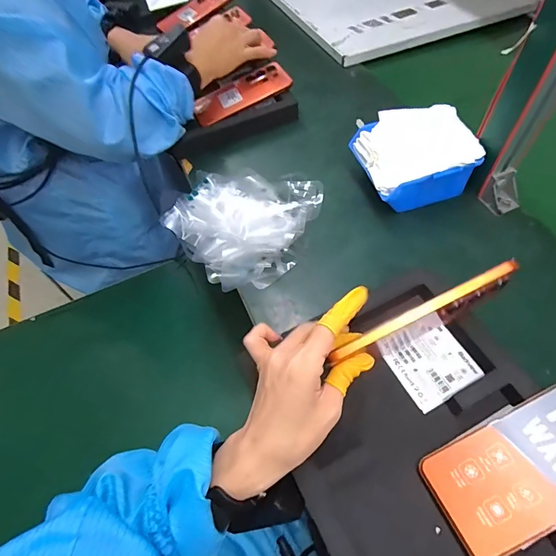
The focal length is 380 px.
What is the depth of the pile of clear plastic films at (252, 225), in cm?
52.1
